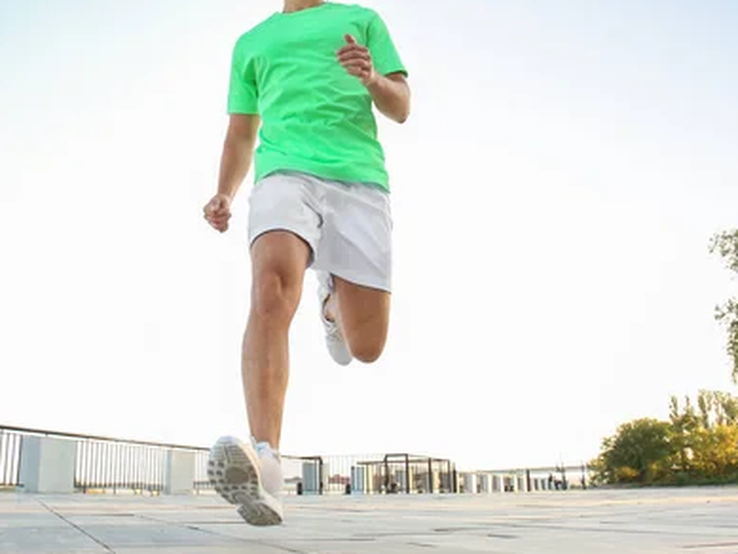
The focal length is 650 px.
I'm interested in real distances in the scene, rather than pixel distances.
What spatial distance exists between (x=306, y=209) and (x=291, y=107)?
481mm

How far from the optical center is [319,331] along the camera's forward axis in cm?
303

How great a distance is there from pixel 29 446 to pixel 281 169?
11507mm

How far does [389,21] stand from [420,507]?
3.89 metres

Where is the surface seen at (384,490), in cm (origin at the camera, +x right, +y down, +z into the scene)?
(43, 662, 2035)

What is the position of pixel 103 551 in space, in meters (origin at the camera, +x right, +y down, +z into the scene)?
(-0.60, 0.62, 1.44)

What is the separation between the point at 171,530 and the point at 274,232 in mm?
1071

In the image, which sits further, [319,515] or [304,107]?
[319,515]

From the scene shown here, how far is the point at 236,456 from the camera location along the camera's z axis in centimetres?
175

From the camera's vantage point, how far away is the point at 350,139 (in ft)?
8.37

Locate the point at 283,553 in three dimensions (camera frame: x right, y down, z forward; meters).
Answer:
(-0.20, 0.62, 1.46)

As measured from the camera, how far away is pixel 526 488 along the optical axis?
94.0ft

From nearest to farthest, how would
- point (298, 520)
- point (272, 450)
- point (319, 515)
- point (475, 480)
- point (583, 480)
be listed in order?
point (272, 450) → point (298, 520) → point (319, 515) → point (475, 480) → point (583, 480)

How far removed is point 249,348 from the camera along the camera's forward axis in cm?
211

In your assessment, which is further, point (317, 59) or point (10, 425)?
point (10, 425)

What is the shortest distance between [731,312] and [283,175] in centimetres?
2077

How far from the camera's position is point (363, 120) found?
2615 millimetres

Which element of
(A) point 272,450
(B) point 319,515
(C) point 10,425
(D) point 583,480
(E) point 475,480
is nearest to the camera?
(A) point 272,450

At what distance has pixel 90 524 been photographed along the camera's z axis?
2431 mm

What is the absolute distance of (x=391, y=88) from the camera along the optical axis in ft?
7.80

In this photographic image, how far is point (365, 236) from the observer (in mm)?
2520

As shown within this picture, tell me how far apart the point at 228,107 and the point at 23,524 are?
1.87 meters
